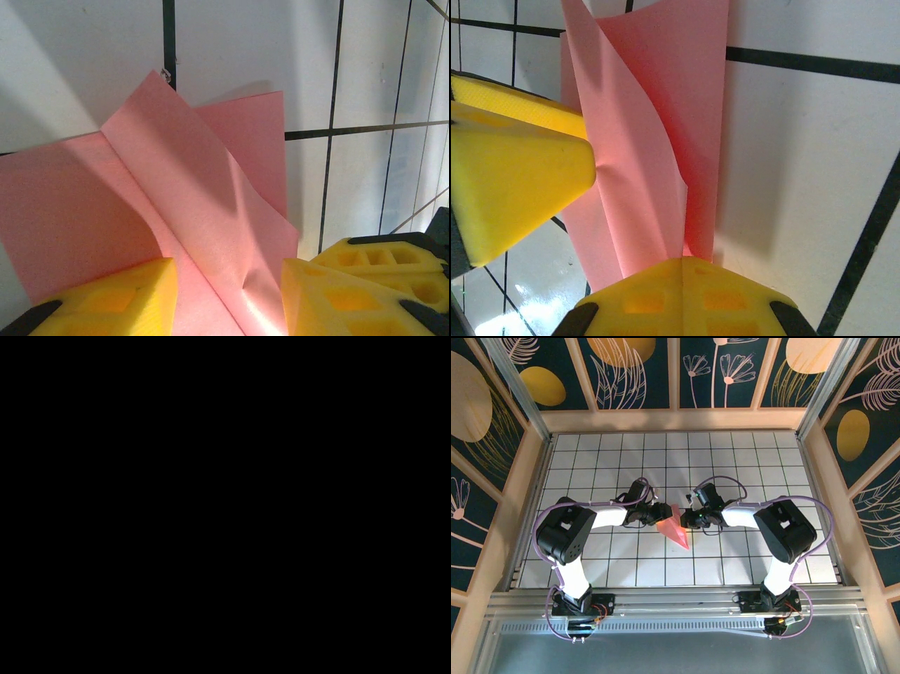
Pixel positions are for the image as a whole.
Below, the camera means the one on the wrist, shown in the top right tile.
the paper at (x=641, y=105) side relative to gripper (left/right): left
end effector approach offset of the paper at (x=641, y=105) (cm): 3.3
